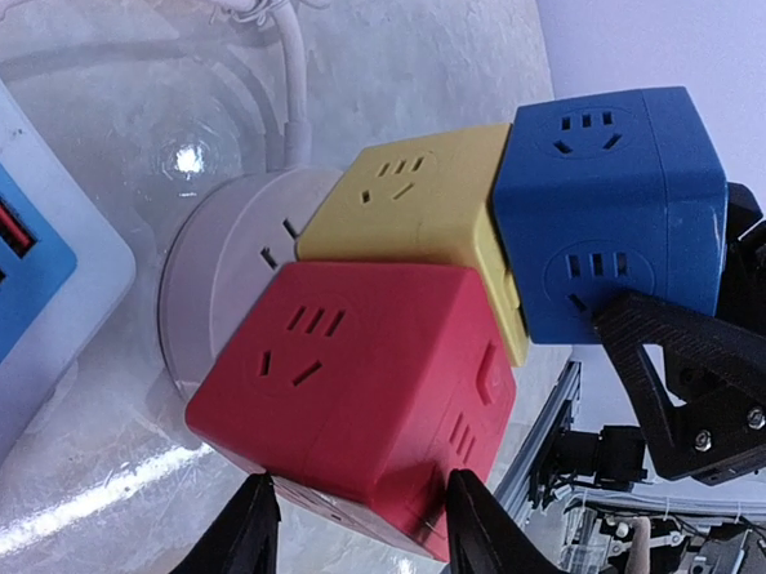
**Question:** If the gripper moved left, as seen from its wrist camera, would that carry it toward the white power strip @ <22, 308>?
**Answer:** yes

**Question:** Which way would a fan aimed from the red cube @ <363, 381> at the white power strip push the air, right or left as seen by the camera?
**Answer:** left

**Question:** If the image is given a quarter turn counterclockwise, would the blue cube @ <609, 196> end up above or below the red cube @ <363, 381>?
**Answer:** above

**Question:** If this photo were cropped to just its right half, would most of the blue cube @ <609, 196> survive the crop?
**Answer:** yes

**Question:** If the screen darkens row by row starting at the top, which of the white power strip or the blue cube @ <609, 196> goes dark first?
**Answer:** the blue cube

